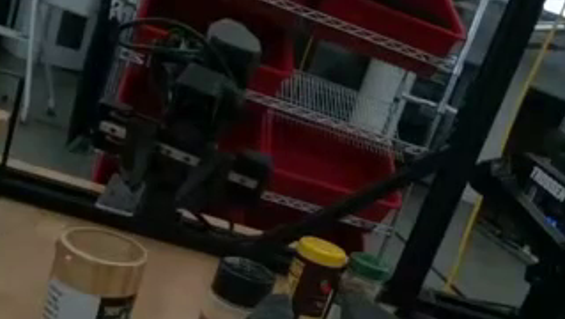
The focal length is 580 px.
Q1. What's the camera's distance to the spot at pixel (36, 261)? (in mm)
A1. 554 mm

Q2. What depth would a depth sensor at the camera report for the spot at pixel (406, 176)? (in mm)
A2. 775 mm

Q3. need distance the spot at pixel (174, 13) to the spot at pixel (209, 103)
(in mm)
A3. 1619 mm

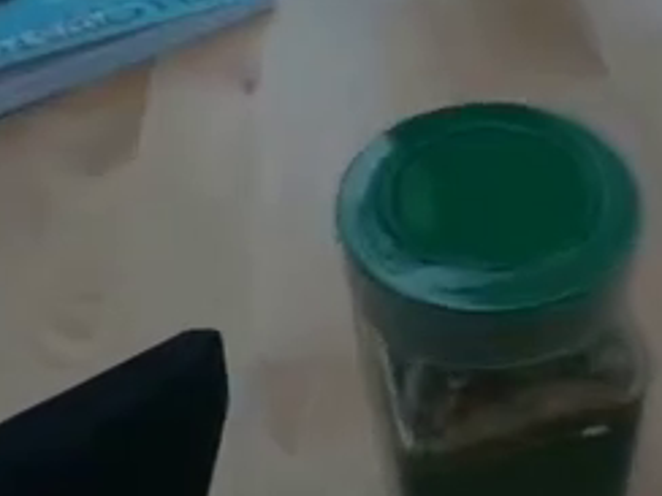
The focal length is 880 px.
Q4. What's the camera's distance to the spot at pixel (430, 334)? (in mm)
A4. 120 mm

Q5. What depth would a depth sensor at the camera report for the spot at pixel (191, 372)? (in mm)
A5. 98 mm

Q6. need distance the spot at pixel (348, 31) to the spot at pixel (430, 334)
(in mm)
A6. 261 mm

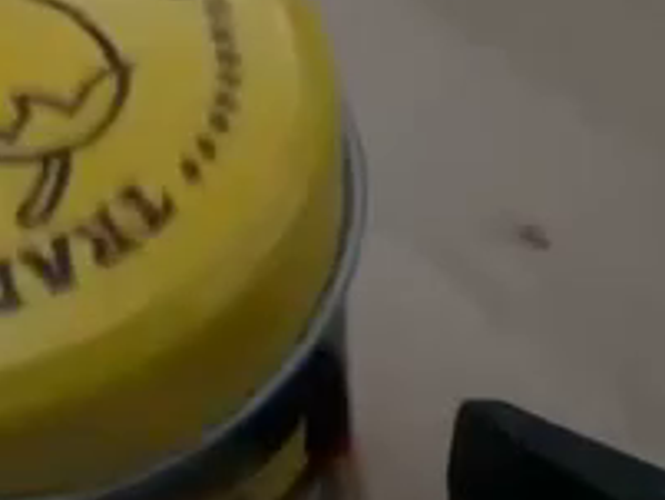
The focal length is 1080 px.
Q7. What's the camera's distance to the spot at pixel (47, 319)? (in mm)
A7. 64 mm

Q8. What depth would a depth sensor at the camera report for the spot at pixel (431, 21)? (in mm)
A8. 227 mm

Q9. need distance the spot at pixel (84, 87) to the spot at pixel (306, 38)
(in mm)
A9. 16 mm

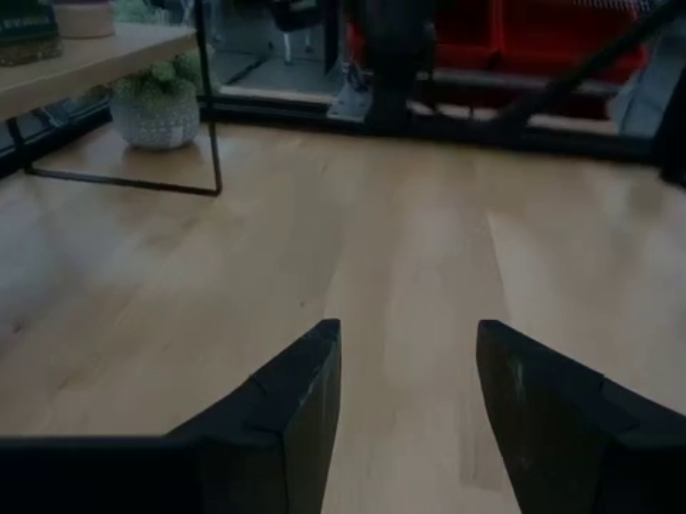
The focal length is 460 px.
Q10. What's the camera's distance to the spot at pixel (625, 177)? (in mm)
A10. 531 mm

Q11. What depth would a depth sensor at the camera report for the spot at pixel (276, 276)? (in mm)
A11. 344 mm

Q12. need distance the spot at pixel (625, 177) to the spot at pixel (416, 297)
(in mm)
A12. 370 mm

